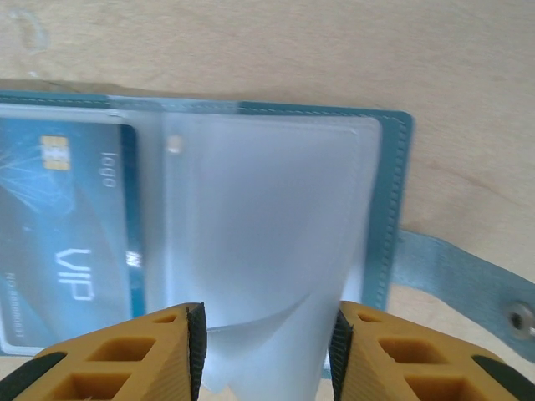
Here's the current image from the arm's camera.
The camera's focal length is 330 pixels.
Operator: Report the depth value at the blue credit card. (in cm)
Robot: 12.1 cm
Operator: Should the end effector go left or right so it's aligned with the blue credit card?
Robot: left
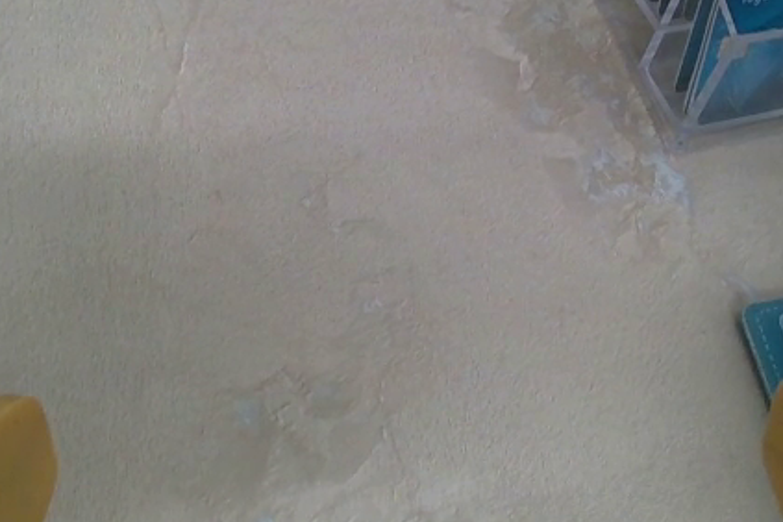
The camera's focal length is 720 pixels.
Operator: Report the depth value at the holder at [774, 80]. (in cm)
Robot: 25.0 cm
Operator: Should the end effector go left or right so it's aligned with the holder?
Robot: right
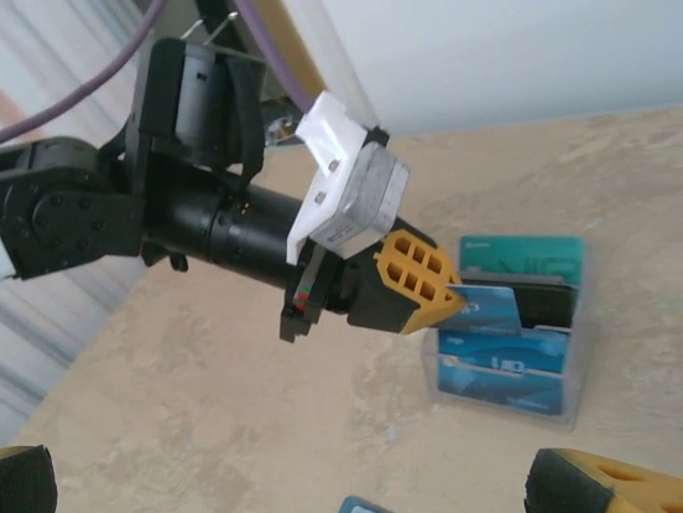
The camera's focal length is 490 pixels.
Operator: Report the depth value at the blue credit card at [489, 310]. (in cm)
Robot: 29.4 cm
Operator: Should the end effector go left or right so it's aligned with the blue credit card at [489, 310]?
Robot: right
